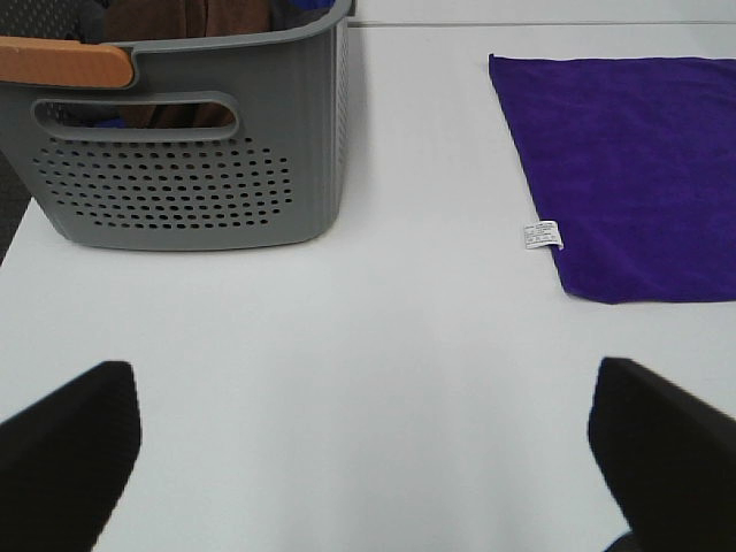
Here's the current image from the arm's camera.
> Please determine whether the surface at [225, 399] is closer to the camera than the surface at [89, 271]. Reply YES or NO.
YES
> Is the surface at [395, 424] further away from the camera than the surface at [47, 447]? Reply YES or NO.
YES
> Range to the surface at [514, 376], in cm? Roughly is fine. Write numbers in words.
thirty-nine centimetres
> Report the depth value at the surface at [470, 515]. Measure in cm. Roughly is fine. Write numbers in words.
thirty-three centimetres
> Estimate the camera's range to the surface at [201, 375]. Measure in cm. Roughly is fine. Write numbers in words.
thirty-nine centimetres
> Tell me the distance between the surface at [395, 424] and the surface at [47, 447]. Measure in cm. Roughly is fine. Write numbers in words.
thirty centimetres
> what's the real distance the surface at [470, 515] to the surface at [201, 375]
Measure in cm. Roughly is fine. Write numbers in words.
nineteen centimetres
